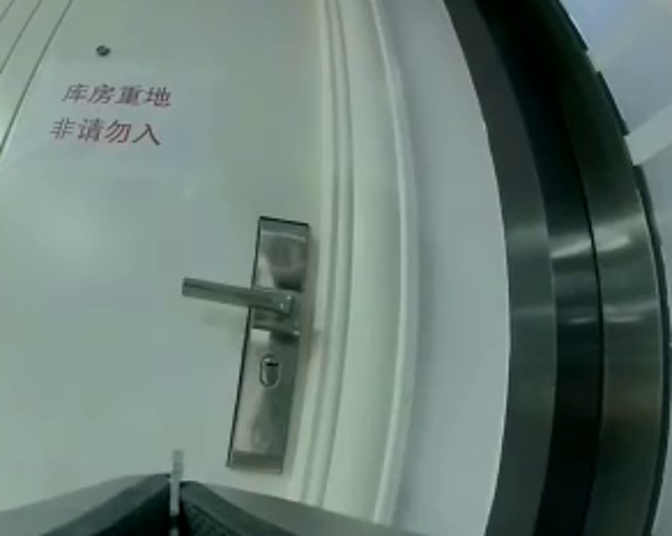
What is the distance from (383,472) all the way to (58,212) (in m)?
0.554

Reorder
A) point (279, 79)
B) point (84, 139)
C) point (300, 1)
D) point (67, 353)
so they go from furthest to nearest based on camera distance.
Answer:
point (300, 1) → point (279, 79) → point (84, 139) → point (67, 353)

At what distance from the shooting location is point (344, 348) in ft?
1.444

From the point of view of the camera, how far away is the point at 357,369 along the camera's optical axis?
0.432 m

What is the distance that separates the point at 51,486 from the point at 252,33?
828mm

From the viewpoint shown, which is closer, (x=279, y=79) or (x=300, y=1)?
(x=279, y=79)

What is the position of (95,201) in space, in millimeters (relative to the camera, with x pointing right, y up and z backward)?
(-326, 106, -406)

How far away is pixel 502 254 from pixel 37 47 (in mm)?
910

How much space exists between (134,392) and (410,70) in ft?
2.374

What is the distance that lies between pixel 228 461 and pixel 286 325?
0.617 ft

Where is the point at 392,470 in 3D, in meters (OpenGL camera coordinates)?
(0.081, -0.235, -0.396)

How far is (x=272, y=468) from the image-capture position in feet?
1.283

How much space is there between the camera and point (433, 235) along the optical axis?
549mm

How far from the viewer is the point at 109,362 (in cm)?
35.2

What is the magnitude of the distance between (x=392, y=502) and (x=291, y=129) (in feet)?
1.791

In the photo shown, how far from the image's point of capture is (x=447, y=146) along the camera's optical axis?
0.625 meters

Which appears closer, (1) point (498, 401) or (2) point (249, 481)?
(2) point (249, 481)

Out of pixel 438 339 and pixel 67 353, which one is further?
pixel 438 339

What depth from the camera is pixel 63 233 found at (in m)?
0.374

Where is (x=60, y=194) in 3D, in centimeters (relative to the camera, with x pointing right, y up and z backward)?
(-37.8, 12.1, -38.8)

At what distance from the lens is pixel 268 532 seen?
6.9cm

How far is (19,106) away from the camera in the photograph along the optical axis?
0.402m

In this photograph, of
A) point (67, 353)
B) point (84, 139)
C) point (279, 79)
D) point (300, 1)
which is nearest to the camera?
point (67, 353)
